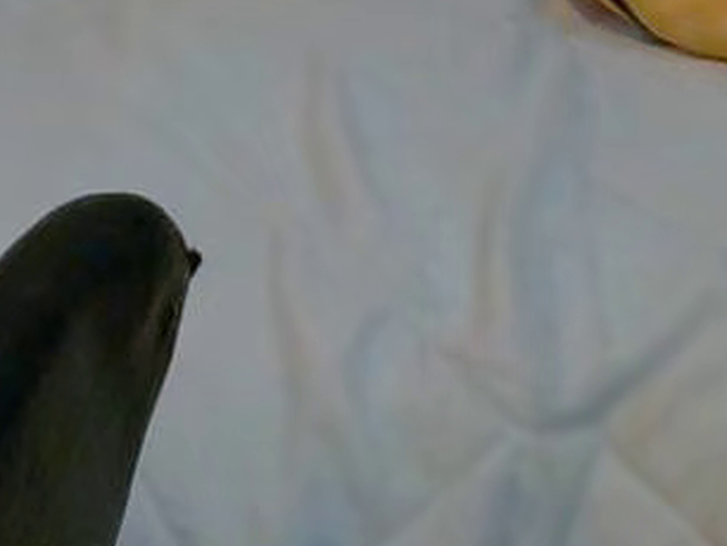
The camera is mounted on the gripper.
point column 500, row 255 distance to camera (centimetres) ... 35.4
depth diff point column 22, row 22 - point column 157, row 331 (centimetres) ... 36.8
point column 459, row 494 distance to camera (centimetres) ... 29.9
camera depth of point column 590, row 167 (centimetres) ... 39.1
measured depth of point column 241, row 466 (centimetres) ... 30.3
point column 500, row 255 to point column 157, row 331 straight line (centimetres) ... 26.4
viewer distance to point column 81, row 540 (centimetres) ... 8.2
